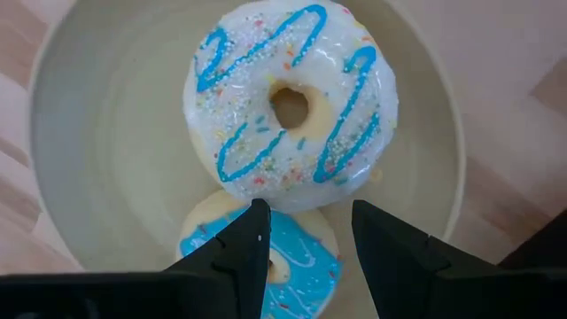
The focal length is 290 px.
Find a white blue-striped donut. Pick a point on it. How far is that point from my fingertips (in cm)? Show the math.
Where the fingertips would meet: pixel (312, 212), depth ≈ 10.9 cm
White blue-striped donut: pixel (296, 42), depth ≈ 9.4 cm
Forward = object depth − fingertip depth = 9.4 − 10.9 = -1.5 cm
Right of the fingertips ≈ -0.7 cm
Down from the fingertips ≈ -5.8 cm
Distance = √(forward² + right² + down²) = √((-1.5)² + (-0.7)² + (-5.8)²) = 6.0 cm
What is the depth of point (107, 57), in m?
0.141
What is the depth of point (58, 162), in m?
0.164
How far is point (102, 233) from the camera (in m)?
0.176
